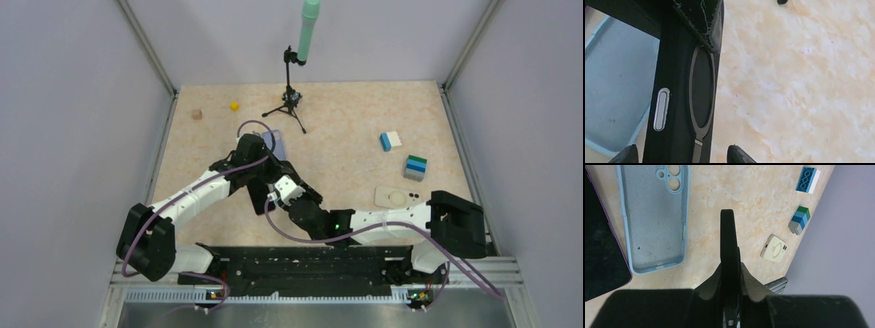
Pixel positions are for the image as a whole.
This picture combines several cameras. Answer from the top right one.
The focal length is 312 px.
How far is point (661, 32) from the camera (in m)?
0.140
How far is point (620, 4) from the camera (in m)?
0.123
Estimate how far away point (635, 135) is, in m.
0.263
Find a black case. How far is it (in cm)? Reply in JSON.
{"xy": [674, 150], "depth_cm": 13.1}
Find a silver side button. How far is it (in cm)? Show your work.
Pixel: (663, 110)
Edge pixels: (657, 131), (664, 88)
Apparent size = sqrt((664 - 657)^2 + (131 - 88)^2) = 44 px
Physical size: about 1.9 cm
Distance from the camera = focal length * physical size / apparent size = 312 * 1.9 / 44 = 13.5 cm
